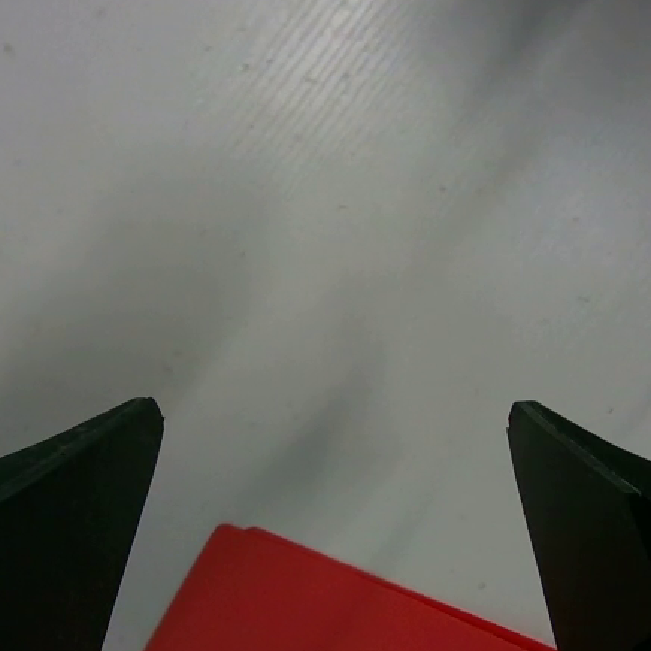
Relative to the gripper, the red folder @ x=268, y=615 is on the left.
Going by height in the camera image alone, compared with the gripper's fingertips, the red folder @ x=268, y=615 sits lower.
